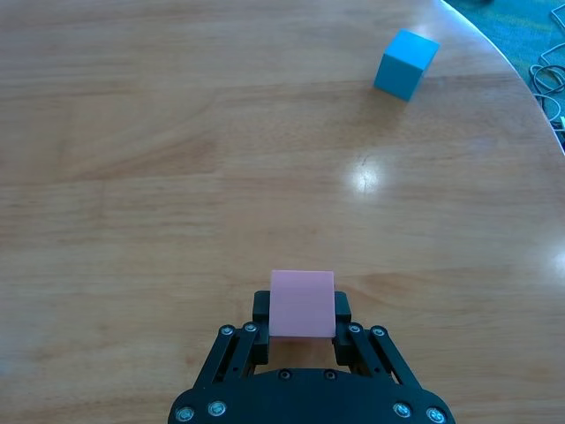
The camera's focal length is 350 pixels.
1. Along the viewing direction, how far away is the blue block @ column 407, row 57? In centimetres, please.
23.4 cm
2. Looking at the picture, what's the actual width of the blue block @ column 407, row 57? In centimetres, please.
2.9 cm
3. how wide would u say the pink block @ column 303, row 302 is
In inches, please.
1.1 in
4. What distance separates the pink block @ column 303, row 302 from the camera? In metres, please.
0.158 m
